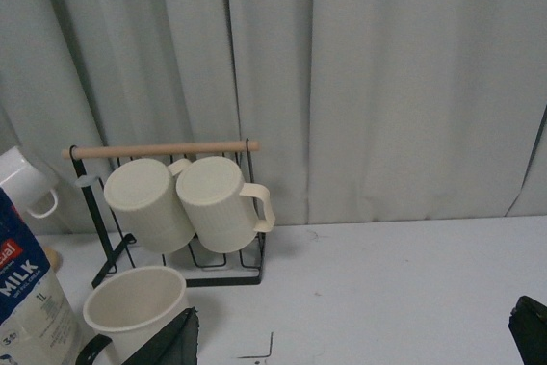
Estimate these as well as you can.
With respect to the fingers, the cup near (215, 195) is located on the left.
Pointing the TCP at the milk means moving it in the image down.
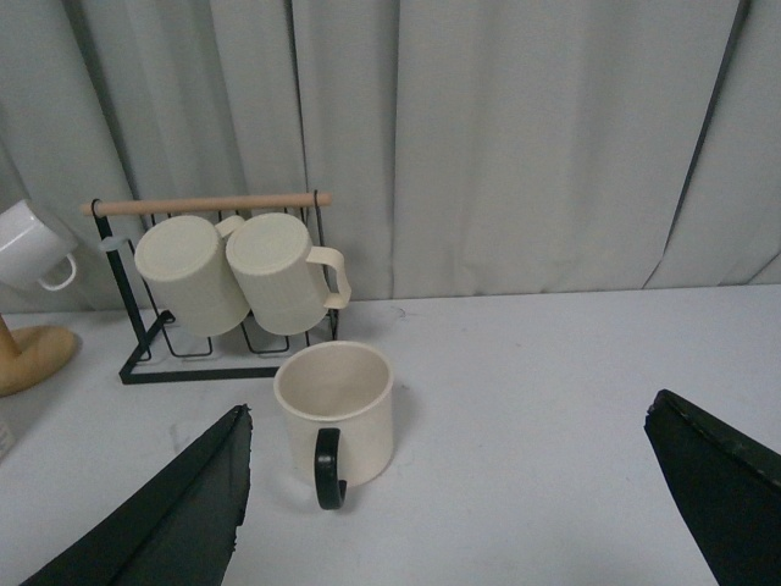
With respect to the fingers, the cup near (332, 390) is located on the left.
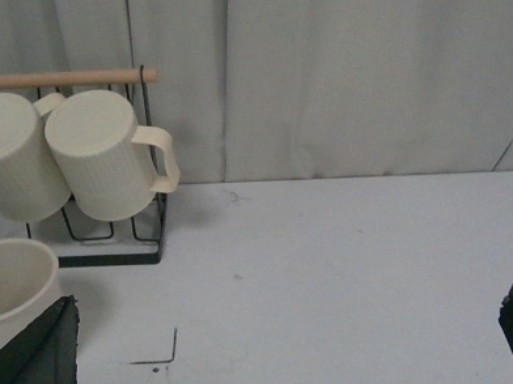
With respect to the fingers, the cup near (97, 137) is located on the left.
